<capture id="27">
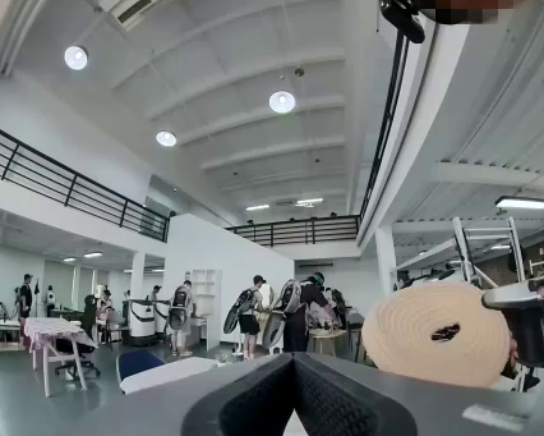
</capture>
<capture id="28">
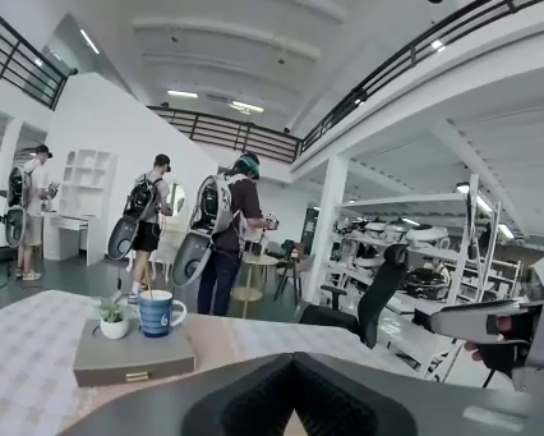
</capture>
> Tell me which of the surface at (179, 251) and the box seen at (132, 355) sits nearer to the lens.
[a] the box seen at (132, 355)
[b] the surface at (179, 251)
a
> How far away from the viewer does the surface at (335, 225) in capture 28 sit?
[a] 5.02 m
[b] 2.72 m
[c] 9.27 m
b
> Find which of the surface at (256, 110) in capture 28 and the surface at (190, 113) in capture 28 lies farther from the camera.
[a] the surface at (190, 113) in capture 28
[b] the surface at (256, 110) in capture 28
b
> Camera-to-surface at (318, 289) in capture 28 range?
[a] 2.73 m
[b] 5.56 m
a
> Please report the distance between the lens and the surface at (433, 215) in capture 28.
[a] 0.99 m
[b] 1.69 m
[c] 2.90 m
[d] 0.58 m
b
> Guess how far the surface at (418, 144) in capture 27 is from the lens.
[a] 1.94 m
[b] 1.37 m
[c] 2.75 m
b
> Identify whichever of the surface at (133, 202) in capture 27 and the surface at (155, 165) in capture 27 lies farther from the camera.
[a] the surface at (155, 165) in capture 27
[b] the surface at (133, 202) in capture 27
a
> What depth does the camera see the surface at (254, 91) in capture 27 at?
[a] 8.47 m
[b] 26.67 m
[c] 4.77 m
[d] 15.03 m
c
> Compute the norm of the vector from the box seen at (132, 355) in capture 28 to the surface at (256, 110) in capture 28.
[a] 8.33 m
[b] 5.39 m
a
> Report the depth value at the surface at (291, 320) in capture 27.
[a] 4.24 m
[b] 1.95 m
b
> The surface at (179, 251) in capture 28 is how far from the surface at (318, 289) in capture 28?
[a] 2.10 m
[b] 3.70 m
a
